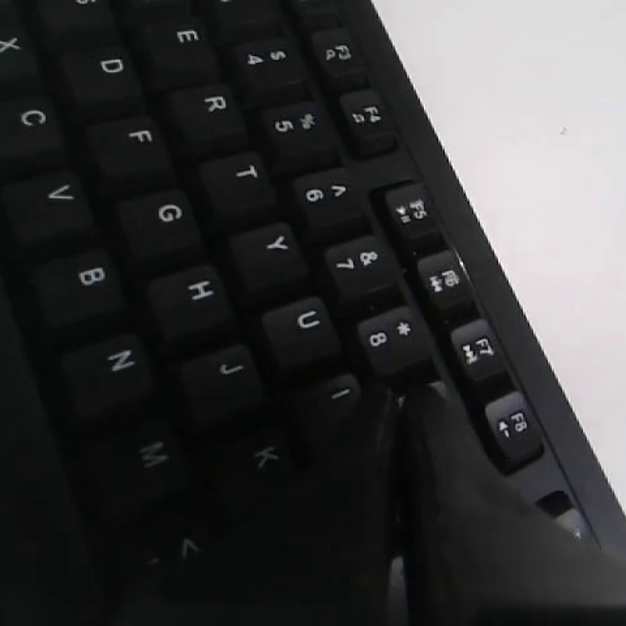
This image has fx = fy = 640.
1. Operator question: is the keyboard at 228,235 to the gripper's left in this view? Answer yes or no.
yes
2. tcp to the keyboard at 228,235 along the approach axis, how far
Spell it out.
four centimetres
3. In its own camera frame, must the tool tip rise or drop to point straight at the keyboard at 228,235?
up
